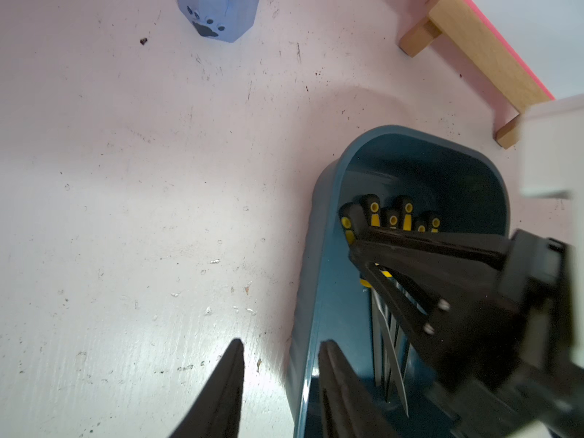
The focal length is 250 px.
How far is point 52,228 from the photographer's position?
6.26 inches

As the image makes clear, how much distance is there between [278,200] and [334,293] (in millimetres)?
96

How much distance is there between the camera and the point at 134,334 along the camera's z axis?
17.7 centimetres

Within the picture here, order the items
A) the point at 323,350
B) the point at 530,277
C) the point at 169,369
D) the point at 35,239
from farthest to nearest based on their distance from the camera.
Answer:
the point at 169,369 > the point at 35,239 > the point at 530,277 > the point at 323,350

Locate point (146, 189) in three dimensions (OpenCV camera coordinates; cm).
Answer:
(-10.8, -2.0, 17.6)

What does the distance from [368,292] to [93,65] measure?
0.279m

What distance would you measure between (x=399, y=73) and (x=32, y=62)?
0.294 meters

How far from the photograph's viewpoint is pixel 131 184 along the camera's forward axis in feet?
0.567

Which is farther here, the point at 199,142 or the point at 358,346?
the point at 358,346

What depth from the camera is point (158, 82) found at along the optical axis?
0.578ft

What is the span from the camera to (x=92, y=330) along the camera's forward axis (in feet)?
0.552

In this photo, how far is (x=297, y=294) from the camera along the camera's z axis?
216 mm

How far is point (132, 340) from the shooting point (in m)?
0.177

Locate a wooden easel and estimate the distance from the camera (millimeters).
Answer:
(479, 49), 210 millimeters

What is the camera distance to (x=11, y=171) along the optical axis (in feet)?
0.496

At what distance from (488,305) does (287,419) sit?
190 mm

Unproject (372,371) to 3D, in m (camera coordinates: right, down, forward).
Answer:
(0.078, 0.138, 0.243)

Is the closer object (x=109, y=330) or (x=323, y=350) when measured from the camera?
(x=323, y=350)
